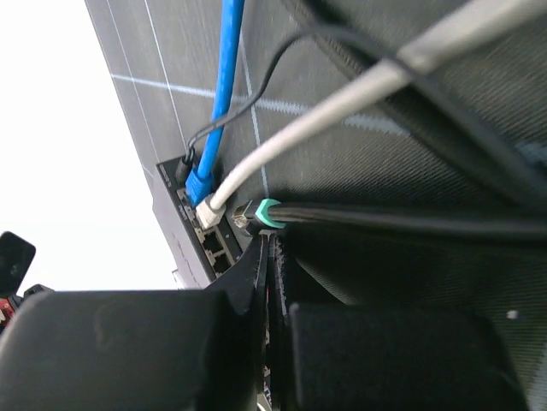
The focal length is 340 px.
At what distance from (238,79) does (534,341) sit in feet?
0.383

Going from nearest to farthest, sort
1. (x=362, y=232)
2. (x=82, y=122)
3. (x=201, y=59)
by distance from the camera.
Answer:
(x=362, y=232)
(x=201, y=59)
(x=82, y=122)

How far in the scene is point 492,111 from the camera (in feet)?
0.183

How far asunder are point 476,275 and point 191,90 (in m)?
0.155

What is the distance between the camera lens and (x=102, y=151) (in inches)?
17.45

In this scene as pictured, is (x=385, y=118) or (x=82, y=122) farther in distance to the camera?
(x=82, y=122)

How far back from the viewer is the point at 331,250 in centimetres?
11.4

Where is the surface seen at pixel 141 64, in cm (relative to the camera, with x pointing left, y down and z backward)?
(9.7, -10.2, -24.2)

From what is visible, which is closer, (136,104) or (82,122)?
(136,104)

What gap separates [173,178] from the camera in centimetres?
19.6

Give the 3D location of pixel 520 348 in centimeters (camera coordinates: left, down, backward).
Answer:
(-5.0, 2.9, -6.7)

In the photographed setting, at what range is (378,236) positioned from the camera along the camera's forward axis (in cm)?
8.1

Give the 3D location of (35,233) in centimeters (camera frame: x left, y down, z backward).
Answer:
(31.5, 3.7, -43.6)

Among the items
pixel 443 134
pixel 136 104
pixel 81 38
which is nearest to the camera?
pixel 443 134

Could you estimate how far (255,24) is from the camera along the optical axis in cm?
10.4

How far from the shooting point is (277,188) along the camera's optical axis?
133 mm

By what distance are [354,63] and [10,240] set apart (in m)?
0.267

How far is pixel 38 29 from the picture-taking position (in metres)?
0.365

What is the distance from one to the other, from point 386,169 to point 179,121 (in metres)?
0.165

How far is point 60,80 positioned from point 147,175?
0.149 meters

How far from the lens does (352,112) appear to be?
77 millimetres

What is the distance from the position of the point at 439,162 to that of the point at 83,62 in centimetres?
44.9

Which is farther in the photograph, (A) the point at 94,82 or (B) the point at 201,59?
(A) the point at 94,82
